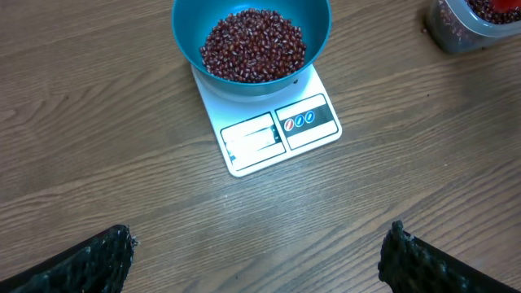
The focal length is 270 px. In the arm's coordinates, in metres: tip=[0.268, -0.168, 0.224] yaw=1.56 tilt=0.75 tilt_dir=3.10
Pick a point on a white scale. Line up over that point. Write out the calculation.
White scale: at (273, 127)
Spot straight below the gripper: (253, 230)
Offset right in the image ≈ 0.023 m
Offset up in the image ≈ 0.124 m
Image right, in the arm's axes = (cos(yaw), sin(yaw)) = (cos(1.56), sin(1.56)) = (0.011, 1.000)
Image up, in the arm's axes = (-sin(yaw), cos(yaw)) = (-1.000, 0.011)
Move = offset right × image right + offset up × image up = 0.023 × (0.011, 1.000) + 0.124 × (-1.000, 0.011) = (-0.124, 0.024) m
New position = tip + move = (0.268, -0.168) + (-0.124, 0.024) = (0.144, -0.144) m
Length of the move = √((-0.124)² + 0.024²) = 0.126 m
Lined up before the move (within 0.02 m)? 0.126 ≥ 0.02, so no
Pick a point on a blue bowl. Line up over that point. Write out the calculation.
Blue bowl: at (198, 15)
Spot straight below the gripper: (253, 230)
Offset right in the image ≈ -0.072 m
Offset up in the image ≈ 0.244 m
Image right, in the arm's axes = (cos(yaw), sin(yaw)) = (cos(1.56), sin(1.56)) = (0.011, 1.000)
Image up, in the arm's axes = (-sin(yaw), cos(yaw)) = (-1.000, 0.011)
Move = offset right × image right + offset up × image up = -0.072 × (0.011, 1.000) + 0.244 × (-1.000, 0.011) = (-0.245, -0.069) m
New position = tip + move = (0.268, -0.168) + (-0.245, -0.069) = (0.023, -0.237) m
Length of the move = √((-0.245)² + (-0.069)²) = 0.255 m
Lined up before the move (within 0.02 m)? 0.255 ≥ 0.02, so no
